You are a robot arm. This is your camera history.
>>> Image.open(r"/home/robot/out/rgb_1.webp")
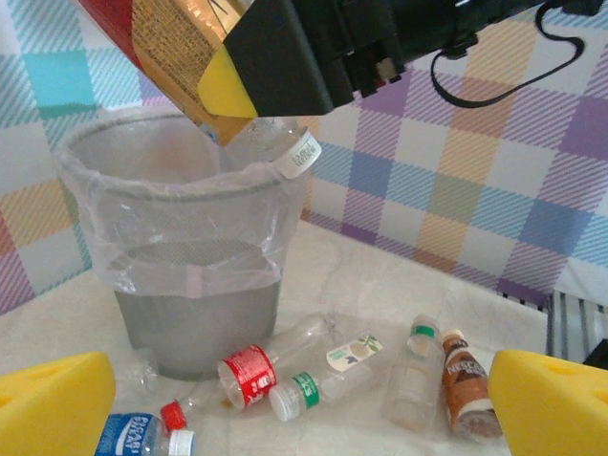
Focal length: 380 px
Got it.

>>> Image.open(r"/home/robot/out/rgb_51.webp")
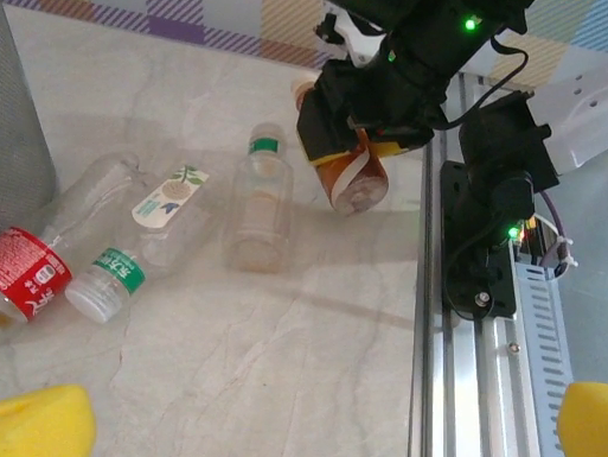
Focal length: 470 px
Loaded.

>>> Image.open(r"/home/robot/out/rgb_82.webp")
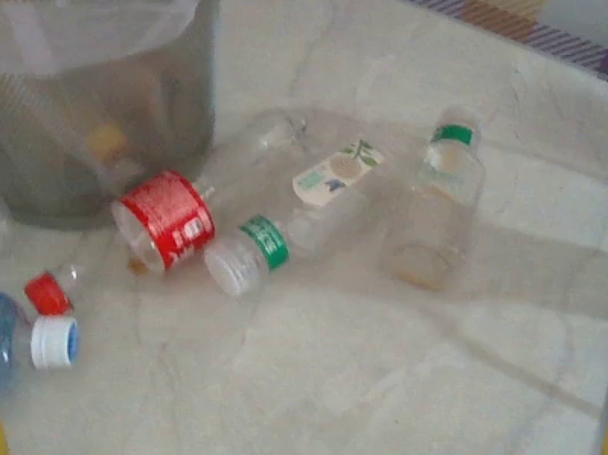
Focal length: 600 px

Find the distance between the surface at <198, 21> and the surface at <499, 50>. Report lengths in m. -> 0.389
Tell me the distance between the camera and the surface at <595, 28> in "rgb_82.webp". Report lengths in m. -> 0.672
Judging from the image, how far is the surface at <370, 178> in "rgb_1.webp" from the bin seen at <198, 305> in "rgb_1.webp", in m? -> 0.518
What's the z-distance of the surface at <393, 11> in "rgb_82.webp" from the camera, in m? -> 0.666
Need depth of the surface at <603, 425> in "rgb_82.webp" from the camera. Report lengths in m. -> 0.404
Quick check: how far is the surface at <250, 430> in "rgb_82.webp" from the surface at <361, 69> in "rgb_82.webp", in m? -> 0.374
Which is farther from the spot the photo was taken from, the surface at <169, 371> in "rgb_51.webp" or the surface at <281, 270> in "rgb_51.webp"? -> surface at <281, 270> in "rgb_51.webp"
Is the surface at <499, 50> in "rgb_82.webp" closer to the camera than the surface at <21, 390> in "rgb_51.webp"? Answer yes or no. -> No.
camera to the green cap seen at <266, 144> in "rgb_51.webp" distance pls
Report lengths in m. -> 0.475
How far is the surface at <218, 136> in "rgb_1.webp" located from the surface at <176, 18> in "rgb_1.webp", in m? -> 0.060
